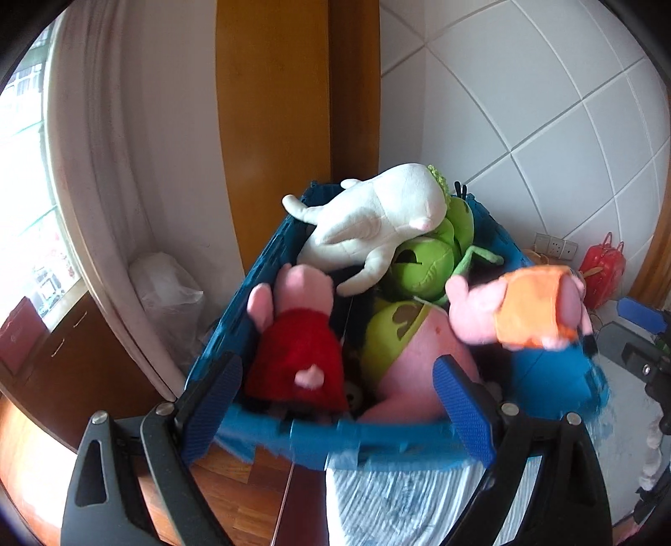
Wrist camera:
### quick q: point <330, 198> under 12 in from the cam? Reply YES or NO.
NO

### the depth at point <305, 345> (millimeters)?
235

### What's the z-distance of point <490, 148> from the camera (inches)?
23.7

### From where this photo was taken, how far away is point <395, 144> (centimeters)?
66.2

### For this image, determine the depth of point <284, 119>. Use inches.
20.6

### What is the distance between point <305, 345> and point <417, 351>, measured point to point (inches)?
4.7

